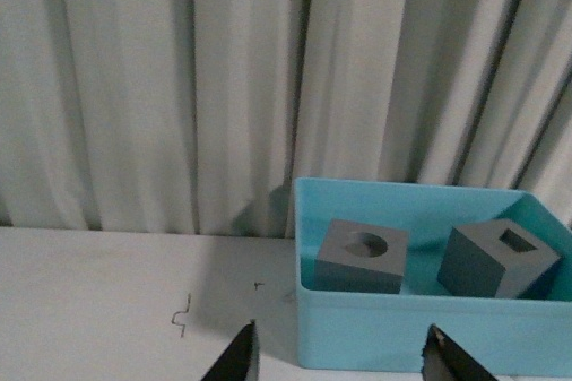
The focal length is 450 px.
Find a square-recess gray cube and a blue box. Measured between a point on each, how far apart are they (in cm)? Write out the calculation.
Square-recess gray cube: at (363, 256), depth ≈ 47.5 cm
Blue box: at (556, 335), depth ≈ 41.1 cm
Offset in the image plane ≈ 18.2 cm
Depth offset = 47.5 − 41.1 = 6.4 cm
Straight-line distance = √(offset in the image plane² + depth offset²) = √(18.2² + 6.4²) = 19.3 cm
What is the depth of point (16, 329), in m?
0.465
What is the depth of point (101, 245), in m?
0.600
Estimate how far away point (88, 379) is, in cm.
41.7
